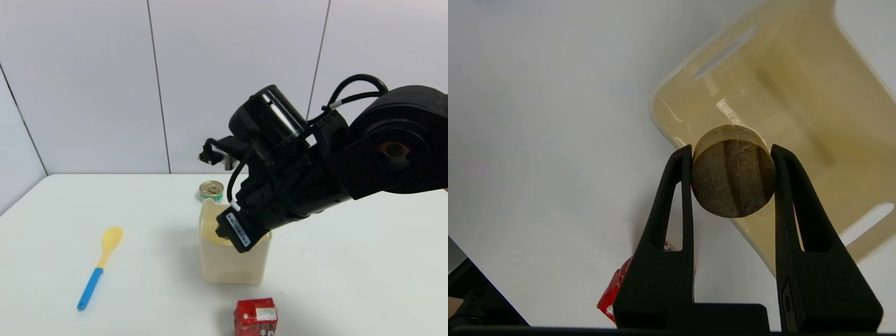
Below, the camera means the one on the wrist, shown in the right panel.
Say how far the white box seen at x=821, y=117 is from the point at x=712, y=301.
Estimated: 0.18 m.
Need depth of the point at x=750, y=179 from the camera.
0.11 m from the camera.
What distance is the point at x=730, y=241 from the camera at?
Approximately 0.26 m.
Measure the straight-line distance from the point at x=540, y=204 to the point at x=460, y=82.
Approximately 0.13 m.
Of the two, the white box seen at x=821, y=117 and the point at x=460, y=82, which is closest to the camera?
Pretty sure it's the white box seen at x=821, y=117.
The point at x=710, y=255 closer than 0.4 m to the lens?
Yes
Has the point at x=540, y=204 got more than 0.4 m of space between it and the camera?
No
From this vantage point, how far off is the point at x=884, y=290?
Maybe 0.24 m.
